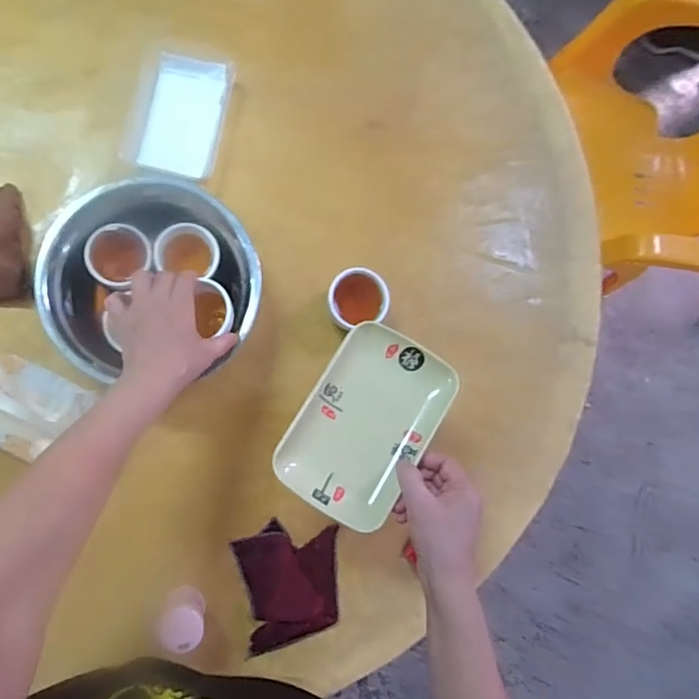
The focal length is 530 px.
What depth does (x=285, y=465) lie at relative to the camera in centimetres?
50.2

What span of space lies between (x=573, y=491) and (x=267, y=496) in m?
1.133

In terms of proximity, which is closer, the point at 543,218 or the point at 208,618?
the point at 208,618

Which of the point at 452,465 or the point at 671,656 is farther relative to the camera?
the point at 671,656

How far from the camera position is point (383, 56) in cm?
73.0

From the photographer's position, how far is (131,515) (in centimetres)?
62.3

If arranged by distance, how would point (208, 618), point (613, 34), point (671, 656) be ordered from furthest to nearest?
point (671, 656) > point (613, 34) > point (208, 618)

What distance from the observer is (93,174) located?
0.621 metres

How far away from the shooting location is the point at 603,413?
149.2cm

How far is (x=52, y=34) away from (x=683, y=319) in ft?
5.663

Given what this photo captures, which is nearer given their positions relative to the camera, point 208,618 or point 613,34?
point 208,618

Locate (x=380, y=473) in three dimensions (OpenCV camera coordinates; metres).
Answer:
(0.027, 0.122, 0.524)

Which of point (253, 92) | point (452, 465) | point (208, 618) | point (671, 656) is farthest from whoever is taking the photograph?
point (671, 656)

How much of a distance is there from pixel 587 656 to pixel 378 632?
1121 mm

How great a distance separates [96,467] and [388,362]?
0.300 m

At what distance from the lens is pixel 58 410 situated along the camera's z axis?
0.505 metres

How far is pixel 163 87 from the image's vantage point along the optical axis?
2.115 ft

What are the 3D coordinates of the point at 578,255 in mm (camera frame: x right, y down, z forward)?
(292, -121, 752)

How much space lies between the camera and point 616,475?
1.500 meters

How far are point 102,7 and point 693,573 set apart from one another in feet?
5.638

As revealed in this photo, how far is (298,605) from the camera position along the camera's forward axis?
57.5 centimetres

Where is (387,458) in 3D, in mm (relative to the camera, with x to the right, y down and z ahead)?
(34, 108, 530)

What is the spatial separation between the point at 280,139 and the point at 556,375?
46.4 centimetres
